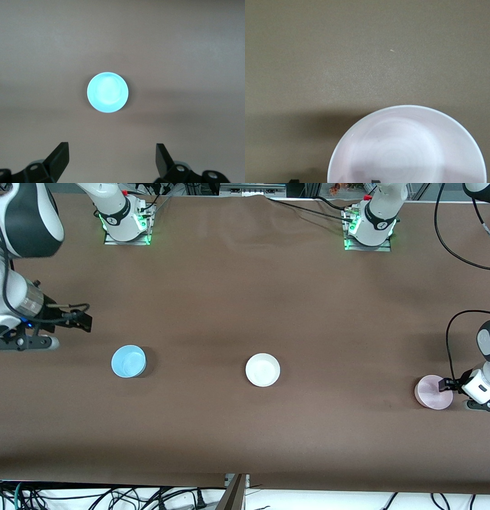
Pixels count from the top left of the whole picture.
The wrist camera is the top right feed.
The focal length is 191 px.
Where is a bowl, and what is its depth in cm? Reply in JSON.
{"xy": [409, 159], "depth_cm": 18.6}
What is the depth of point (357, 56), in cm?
18.2
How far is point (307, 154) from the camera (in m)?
0.192
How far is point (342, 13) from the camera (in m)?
0.179
